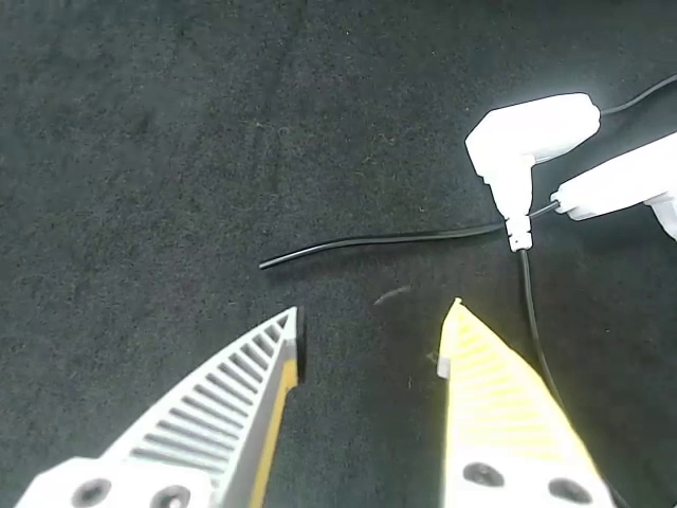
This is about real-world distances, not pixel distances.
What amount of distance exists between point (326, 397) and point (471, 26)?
7.47 inches

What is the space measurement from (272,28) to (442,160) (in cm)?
10.4

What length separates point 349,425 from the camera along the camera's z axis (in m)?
0.185

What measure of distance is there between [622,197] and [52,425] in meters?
0.237

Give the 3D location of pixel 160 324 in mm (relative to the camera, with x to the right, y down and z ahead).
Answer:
(-66, 30, 192)

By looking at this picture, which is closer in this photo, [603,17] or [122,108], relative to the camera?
[122,108]

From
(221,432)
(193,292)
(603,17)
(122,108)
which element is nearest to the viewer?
(221,432)

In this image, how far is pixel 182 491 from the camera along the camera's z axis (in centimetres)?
7.1

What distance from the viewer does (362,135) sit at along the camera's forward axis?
0.220 meters

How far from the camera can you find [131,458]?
8.0 centimetres

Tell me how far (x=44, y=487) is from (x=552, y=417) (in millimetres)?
84

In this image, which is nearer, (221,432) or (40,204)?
(221,432)

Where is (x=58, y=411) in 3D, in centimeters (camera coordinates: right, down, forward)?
(-10.0, 6.1, 18.1)

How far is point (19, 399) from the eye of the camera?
0.181m

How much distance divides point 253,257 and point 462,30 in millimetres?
153

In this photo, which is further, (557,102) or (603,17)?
(603,17)

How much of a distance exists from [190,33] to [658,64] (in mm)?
232

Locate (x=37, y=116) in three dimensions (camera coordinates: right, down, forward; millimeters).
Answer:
(-128, -58, 213)

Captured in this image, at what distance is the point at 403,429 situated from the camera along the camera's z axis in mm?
186

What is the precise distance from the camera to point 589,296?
20.6 cm

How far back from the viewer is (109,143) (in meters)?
0.212

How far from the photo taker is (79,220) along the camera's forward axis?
20.2 centimetres

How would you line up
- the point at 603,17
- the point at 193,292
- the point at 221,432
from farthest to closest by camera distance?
1. the point at 603,17
2. the point at 193,292
3. the point at 221,432
